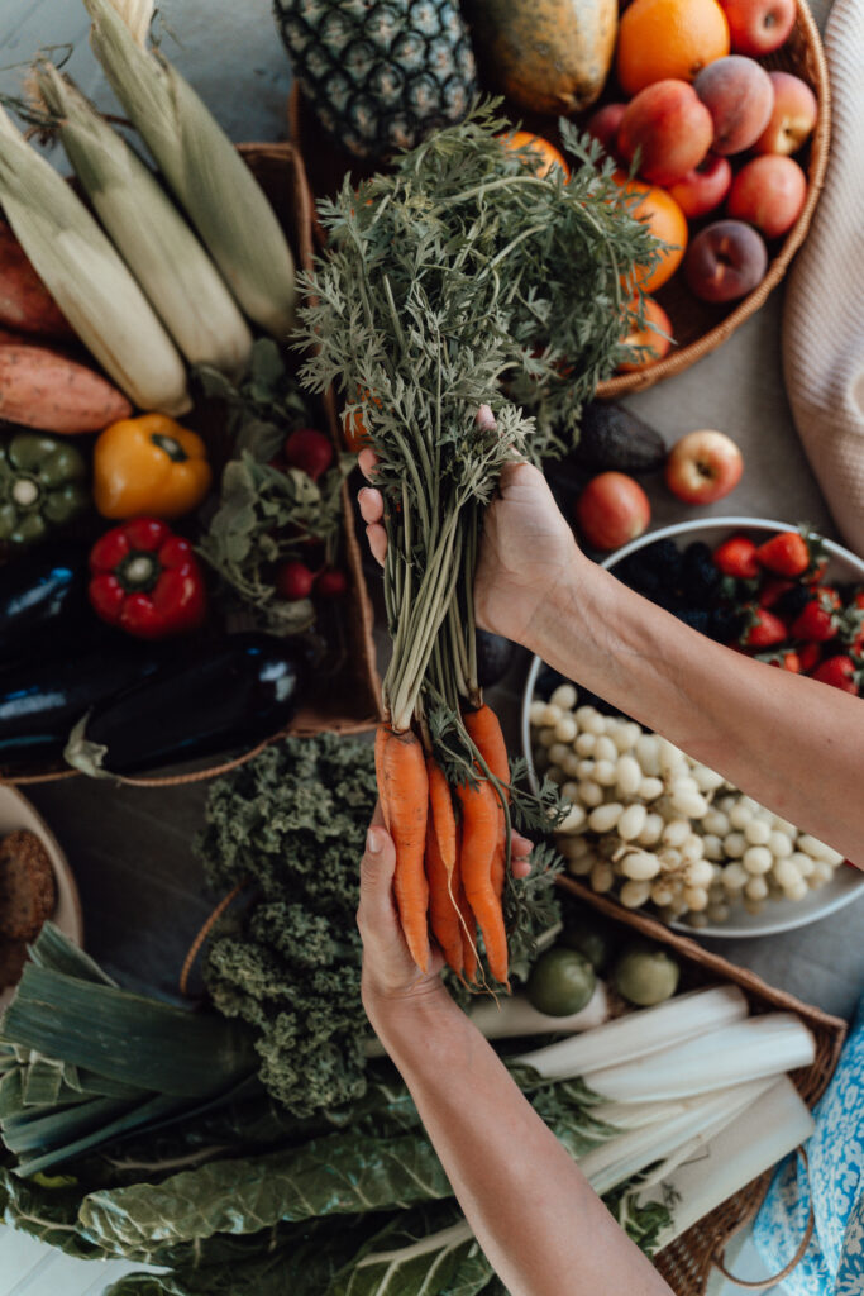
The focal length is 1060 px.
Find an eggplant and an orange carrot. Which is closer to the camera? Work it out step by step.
Eggplant: pixel (195, 705), depth ≈ 75.1 cm
Orange carrot: pixel (407, 830), depth ≈ 62.3 cm
Comparison: 62.3 < 75.1
Answer: orange carrot
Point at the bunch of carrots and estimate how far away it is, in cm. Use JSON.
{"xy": [448, 844], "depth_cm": 63.4}
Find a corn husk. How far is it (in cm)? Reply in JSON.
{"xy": [149, 232], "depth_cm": 73.3}
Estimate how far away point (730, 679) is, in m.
0.580
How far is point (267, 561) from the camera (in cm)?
77.1
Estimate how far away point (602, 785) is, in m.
0.773
